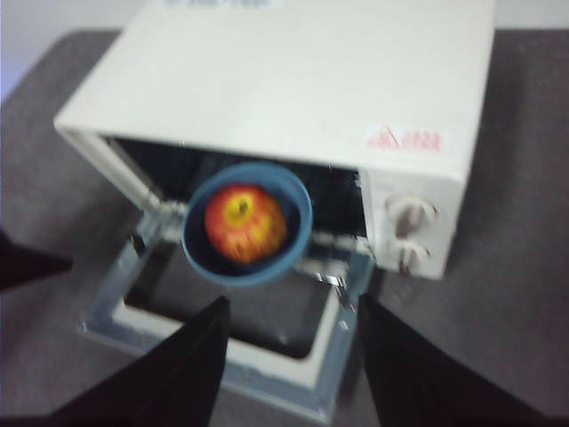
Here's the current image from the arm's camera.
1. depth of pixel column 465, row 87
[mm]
289
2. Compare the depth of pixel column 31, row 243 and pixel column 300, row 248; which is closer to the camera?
pixel column 300, row 248
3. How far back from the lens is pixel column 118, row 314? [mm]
478
